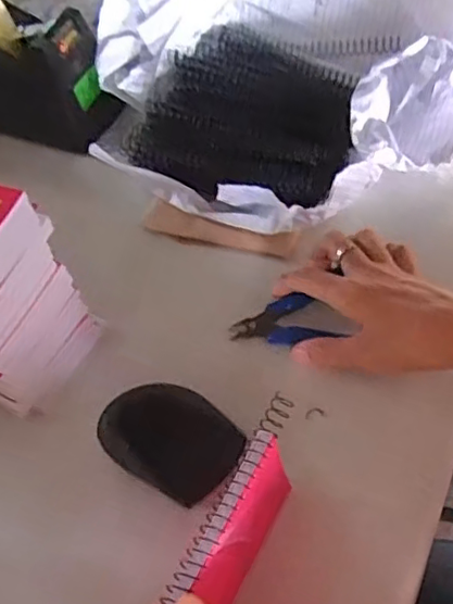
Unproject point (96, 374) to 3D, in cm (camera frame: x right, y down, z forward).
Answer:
(-9.0, 5.5, 46.6)

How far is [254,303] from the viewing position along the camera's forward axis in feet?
1.550

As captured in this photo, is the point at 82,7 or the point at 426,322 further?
the point at 82,7

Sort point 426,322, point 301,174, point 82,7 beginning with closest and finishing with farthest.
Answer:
point 426,322 → point 301,174 → point 82,7

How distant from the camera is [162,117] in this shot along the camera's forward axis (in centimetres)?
54.1

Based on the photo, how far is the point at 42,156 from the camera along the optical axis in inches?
23.85

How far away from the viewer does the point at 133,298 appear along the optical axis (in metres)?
0.501

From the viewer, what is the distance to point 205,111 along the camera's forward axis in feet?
1.779

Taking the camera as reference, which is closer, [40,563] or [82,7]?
[40,563]

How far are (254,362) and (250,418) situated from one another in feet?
0.146

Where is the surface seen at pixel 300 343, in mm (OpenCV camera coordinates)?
(52, 30, 430)

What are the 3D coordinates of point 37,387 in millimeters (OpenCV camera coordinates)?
(-121, 60, 436)

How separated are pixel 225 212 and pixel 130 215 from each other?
3.21 inches

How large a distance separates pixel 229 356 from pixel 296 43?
298 mm

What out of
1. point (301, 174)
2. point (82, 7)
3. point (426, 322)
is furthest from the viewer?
point (82, 7)

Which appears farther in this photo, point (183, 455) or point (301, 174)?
point (301, 174)

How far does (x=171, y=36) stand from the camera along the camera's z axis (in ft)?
1.936

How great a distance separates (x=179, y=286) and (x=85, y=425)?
12.7cm

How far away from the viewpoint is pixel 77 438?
1.426 ft

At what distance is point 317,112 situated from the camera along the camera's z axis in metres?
0.532

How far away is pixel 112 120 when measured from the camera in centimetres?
58.9

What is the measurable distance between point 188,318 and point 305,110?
19.8 centimetres

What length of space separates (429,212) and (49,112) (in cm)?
32.8
